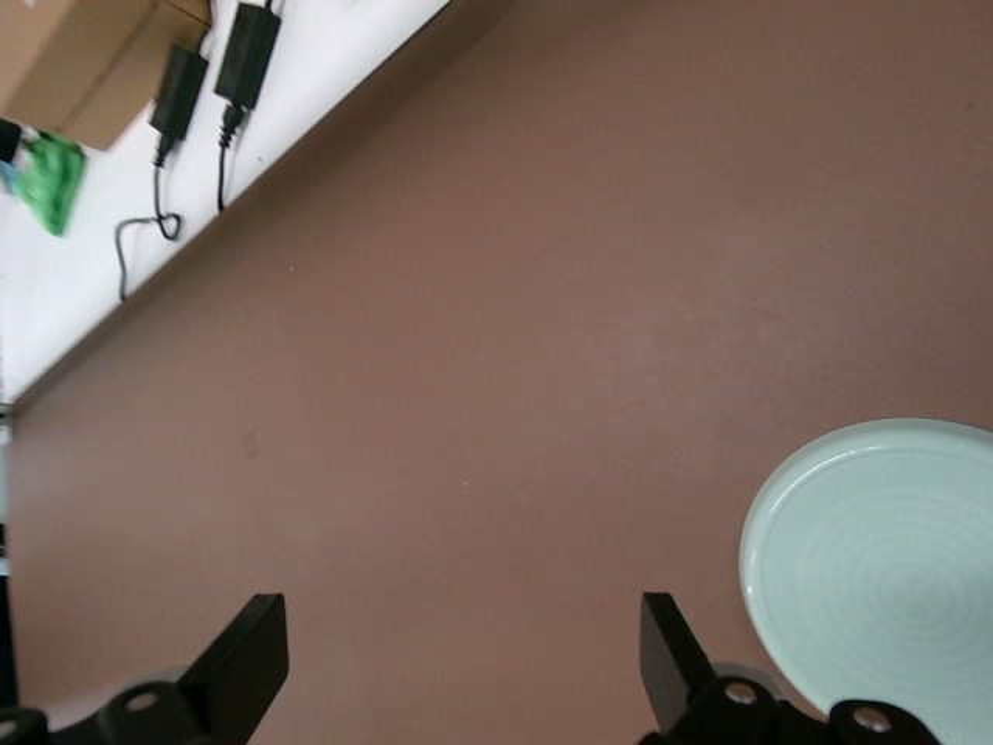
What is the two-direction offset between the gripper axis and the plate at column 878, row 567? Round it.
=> Shift 21cm right and 5cm down.
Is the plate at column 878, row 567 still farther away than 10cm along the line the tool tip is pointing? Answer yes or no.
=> yes
